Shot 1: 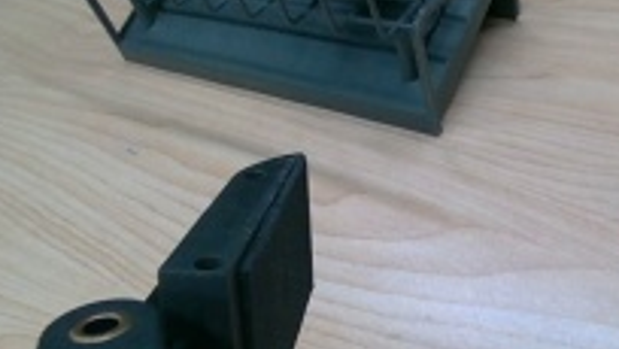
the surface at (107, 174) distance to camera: 361 mm
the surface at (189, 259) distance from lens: 77 mm
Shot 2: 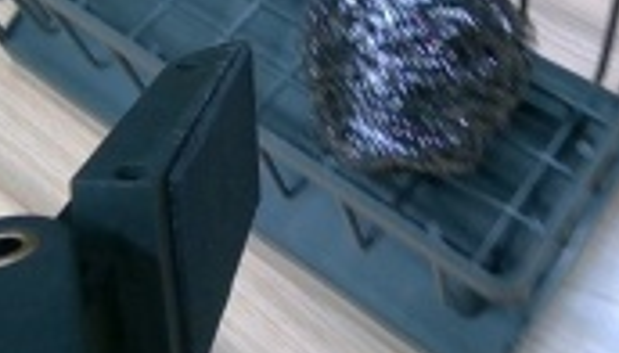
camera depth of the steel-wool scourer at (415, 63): 177 mm
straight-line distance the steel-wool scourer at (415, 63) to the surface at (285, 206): 92 mm
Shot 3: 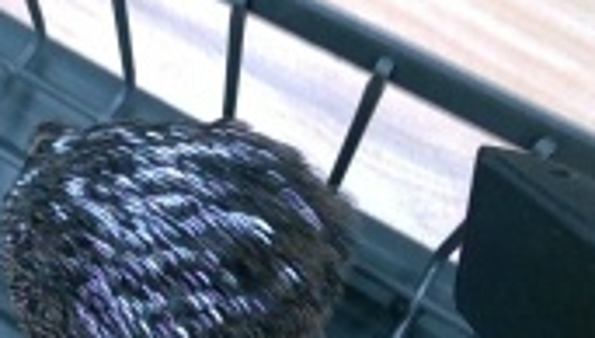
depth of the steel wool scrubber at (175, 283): 107 mm
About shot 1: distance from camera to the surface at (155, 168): 350 mm
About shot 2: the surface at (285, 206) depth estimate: 256 mm
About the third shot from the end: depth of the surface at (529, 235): 243 mm
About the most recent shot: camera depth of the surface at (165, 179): 111 mm
